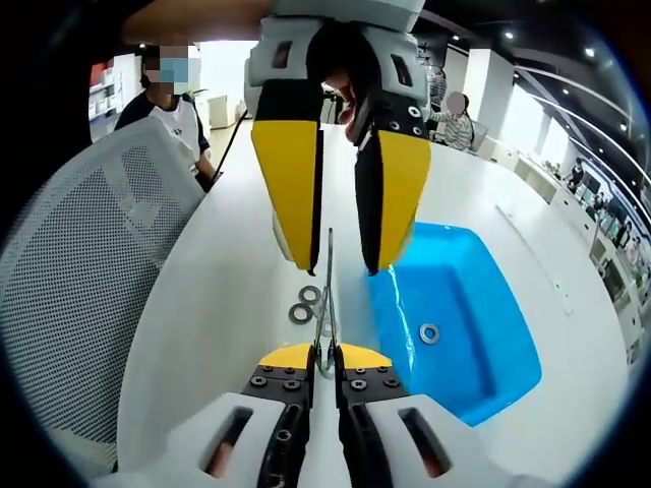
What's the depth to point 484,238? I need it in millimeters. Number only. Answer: 274
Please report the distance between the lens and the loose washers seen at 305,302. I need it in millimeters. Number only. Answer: 175
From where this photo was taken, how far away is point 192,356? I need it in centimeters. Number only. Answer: 12.6
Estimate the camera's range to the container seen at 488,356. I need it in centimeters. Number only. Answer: 13.5
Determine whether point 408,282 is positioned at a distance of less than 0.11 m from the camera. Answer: no
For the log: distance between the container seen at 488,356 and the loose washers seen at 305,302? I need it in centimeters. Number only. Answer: 17.7
